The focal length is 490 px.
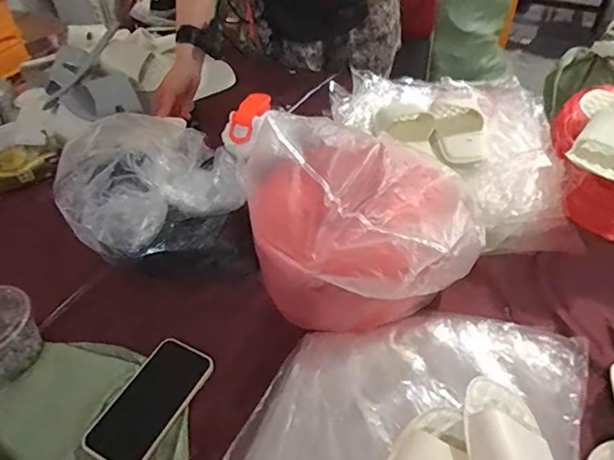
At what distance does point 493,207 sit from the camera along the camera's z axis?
0.74 metres

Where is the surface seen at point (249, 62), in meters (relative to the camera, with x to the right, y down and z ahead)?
(-0.138, -0.405, 1.192)

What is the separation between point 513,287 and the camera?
2.283 ft

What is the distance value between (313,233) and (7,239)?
56.3 centimetres

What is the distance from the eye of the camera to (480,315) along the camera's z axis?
2.187 ft

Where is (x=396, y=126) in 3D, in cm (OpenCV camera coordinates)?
(16.2, -18.8, 90.0)

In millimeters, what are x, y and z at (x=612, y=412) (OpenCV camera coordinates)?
(346, 207, 562)

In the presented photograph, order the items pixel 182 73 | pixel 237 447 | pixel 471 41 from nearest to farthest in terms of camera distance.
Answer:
pixel 237 447 → pixel 182 73 → pixel 471 41

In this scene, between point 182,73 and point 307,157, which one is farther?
point 182,73

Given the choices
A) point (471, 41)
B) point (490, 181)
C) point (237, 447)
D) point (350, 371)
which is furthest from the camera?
point (471, 41)

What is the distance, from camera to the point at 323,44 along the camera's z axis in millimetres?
1180

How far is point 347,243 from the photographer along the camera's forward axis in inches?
22.70

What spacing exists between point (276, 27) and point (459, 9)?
1113 millimetres

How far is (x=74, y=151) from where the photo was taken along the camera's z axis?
0.65 metres

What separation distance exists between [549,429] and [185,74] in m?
0.82

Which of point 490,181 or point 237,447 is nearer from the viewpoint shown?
point 237,447

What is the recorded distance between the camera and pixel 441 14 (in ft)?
6.45

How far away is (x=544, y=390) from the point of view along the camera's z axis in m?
0.57

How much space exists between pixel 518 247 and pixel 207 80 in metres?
0.73

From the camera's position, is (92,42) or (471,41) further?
(471,41)

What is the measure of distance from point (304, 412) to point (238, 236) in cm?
26.8

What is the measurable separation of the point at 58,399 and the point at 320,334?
32.6 cm

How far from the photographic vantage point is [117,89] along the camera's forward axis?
98.6 centimetres
